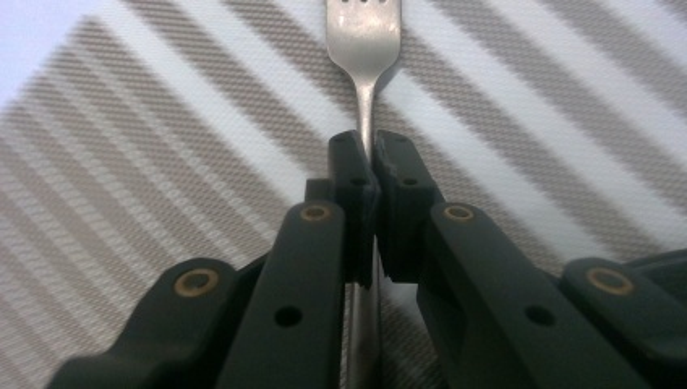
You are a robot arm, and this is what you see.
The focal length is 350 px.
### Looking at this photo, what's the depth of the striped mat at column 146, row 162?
118 mm

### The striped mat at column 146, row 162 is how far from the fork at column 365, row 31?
83 mm

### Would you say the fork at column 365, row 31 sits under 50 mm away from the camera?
no

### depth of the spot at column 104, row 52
121 mm

